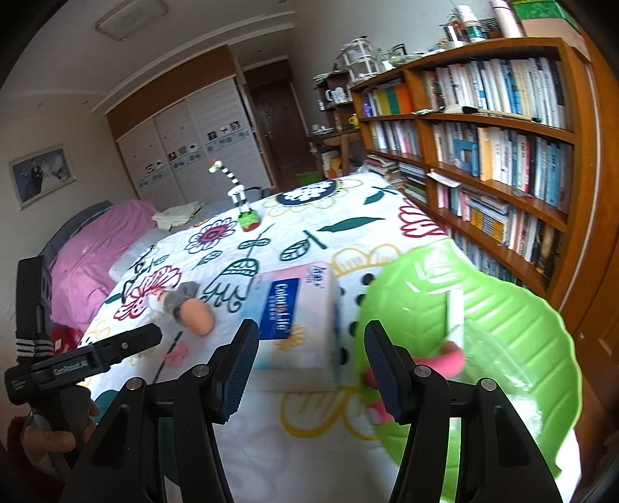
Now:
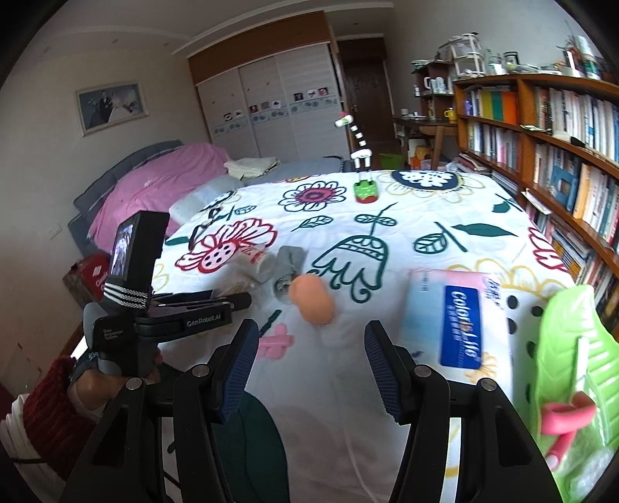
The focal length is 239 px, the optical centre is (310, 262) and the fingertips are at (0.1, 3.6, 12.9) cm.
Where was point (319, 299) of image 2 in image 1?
[199, 317]
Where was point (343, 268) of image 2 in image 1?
[224, 289]
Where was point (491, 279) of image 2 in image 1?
[317, 266]
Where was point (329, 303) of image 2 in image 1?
[210, 318]
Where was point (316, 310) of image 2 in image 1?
[198, 326]
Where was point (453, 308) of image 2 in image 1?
[274, 297]
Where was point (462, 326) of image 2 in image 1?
[278, 309]
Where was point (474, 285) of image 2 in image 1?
[298, 275]
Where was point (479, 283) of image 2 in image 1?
[303, 272]
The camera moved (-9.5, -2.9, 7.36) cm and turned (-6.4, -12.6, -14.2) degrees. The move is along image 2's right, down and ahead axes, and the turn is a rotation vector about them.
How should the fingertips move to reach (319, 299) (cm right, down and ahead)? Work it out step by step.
Same point in image 1: (199, 317)
Lens distortion: too large to triangulate
Depth by eye ~ 22.4 cm
Right of the camera = (x - centre x) * depth / focal length = (319 - 310) * 22.4 / 239 = 0.8 cm
Down from the camera = (y - centre y) * depth / focal length = (299 - 262) * 22.4 / 239 = 3.5 cm
From the fingertips = (right, down, depth) - fingertips = (0.8, 3.5, 22.4) - (0.1, 3.6, 12.9) = (0.7, -0.1, 9.5) cm
Would the fingertips close on that exact spot? no
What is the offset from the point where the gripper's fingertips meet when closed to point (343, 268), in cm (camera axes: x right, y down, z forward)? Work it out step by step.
Same point in image 1: (224, 289)
Lens distortion: too large to triangulate
Depth by eye ~ 29.2 cm
Right of the camera = (x - centre x) * depth / focal length = (343 - 310) * 29.2 / 239 = 4.0 cm
Down from the camera = (y - centre y) * depth / focal length = (268 - 262) * 29.2 / 239 = 0.7 cm
From the fingertips = (right, down, depth) - fingertips = (4.0, 0.7, 29.2) - (0.1, 3.6, 12.9) = (3.9, -2.9, 16.3) cm
Would the fingertips close on that exact spot? no
